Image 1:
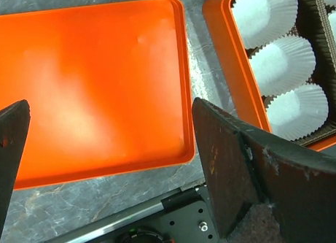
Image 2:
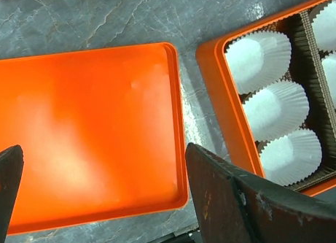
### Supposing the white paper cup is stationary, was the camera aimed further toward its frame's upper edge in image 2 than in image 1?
yes

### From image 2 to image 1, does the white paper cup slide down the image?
no

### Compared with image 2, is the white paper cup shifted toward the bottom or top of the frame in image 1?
top

